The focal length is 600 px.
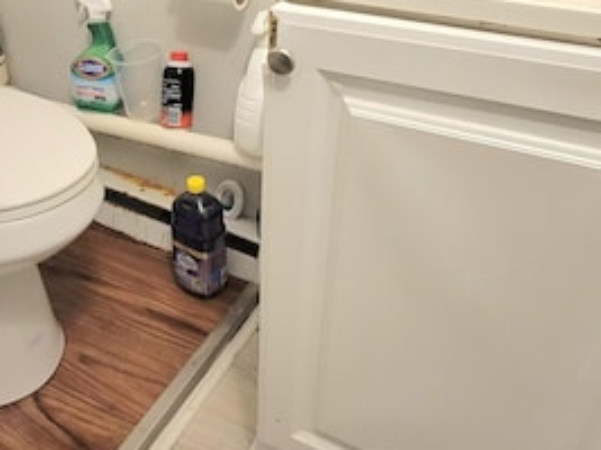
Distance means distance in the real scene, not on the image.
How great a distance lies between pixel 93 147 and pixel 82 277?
502 millimetres

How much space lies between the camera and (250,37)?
3.57ft

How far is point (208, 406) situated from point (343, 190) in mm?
610

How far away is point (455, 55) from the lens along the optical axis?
51cm

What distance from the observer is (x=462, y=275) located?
639mm

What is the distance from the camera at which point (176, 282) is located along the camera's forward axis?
1309 mm

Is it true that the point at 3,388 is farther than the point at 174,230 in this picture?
No

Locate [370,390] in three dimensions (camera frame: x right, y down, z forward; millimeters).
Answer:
(77, 186, 790)

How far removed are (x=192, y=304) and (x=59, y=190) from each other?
21.4 inches

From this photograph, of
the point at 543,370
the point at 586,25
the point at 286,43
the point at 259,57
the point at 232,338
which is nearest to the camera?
the point at 586,25

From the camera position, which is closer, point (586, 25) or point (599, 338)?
point (586, 25)

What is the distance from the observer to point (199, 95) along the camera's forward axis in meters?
1.19

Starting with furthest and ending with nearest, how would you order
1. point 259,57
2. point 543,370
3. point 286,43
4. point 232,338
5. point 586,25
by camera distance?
point 232,338 → point 259,57 → point 543,370 → point 286,43 → point 586,25

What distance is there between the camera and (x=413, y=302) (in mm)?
684

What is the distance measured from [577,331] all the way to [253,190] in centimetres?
76

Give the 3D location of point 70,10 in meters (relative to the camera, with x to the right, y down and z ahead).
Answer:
(-0.50, -0.46, 1.20)

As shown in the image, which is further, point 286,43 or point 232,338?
point 232,338

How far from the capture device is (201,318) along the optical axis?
125 cm

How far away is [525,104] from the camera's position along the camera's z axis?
52 cm

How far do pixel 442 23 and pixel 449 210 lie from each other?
179 mm

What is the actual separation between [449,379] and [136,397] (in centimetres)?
59

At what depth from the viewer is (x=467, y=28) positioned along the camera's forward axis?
1.68ft

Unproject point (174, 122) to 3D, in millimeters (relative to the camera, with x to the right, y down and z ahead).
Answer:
(-254, -207, 1167)
